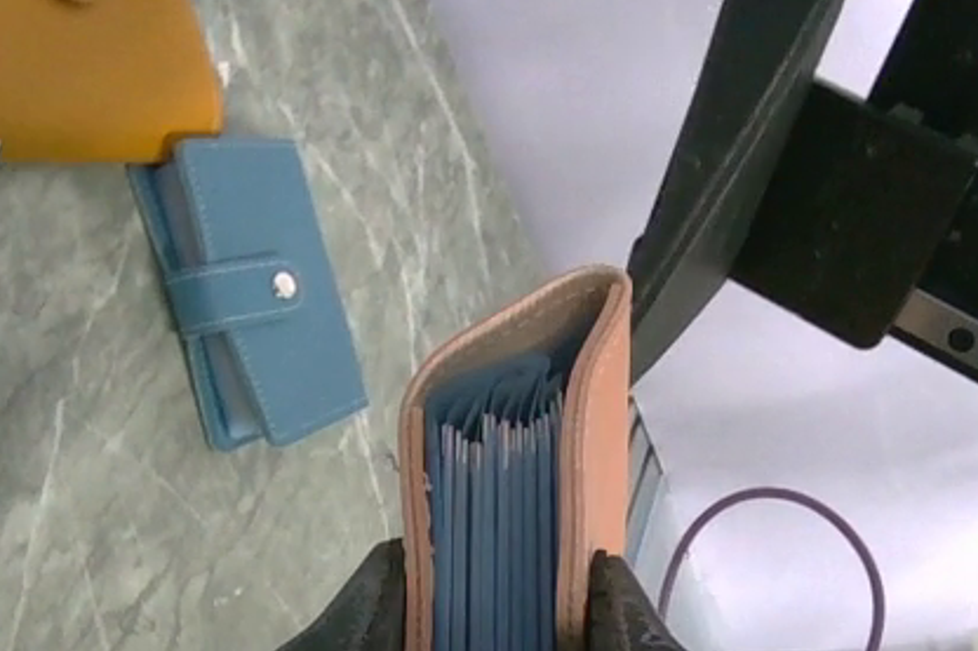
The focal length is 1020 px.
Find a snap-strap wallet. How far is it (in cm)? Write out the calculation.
Location: (229, 203)
Edges: (206, 140), (295, 440)
Span in pixels = √((295 - 206)² + (440 - 140)²) = 313 px
Actual span ≈ 10.3 cm
Distance from the camera = focal length × actual span / span in pixels = 1020 × 10.3 / 313 = 33.6 cm
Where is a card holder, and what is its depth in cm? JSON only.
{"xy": [511, 419], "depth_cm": 13.7}
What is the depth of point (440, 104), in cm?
53.9
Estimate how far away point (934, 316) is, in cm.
22.7
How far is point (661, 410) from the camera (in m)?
0.747
